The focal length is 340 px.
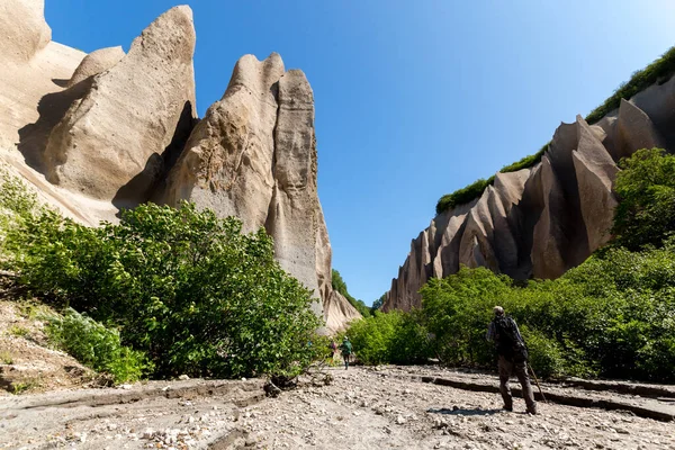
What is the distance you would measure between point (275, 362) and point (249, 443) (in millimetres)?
3711

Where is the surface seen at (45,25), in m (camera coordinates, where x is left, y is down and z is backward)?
(19.80, -13.55, -23.33)

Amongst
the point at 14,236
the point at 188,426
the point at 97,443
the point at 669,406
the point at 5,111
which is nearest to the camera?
the point at 97,443

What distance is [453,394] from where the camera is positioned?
7266mm

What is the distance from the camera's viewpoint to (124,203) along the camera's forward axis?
1689cm

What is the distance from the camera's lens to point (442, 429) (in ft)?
13.9

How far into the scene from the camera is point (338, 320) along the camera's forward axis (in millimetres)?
35281

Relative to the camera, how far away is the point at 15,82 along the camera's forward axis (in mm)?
19094

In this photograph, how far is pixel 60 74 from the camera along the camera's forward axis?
2300cm

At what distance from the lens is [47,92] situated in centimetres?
2003

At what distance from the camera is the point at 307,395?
691 cm

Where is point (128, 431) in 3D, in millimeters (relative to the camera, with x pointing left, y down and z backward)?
(2044, 2022, -3369)

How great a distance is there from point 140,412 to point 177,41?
22.3 meters

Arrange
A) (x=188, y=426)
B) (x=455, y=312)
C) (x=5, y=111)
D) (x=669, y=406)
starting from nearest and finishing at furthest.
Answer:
(x=188, y=426), (x=669, y=406), (x=455, y=312), (x=5, y=111)

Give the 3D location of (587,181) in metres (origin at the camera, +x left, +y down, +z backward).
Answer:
(-16.63, -2.88, -22.84)

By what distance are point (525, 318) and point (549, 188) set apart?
804 inches

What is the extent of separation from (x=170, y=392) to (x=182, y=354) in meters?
1.45

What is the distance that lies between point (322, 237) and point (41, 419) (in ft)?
72.2

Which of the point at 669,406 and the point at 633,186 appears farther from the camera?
the point at 633,186

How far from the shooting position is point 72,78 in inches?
859

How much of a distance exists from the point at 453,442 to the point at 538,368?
645 cm

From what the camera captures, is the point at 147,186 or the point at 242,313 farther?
the point at 147,186

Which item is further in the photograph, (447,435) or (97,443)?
(447,435)
